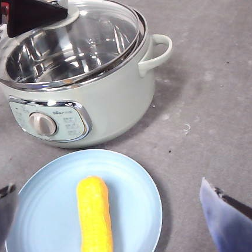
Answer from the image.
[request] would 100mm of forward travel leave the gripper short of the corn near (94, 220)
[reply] yes
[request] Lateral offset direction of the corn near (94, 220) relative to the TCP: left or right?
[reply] left
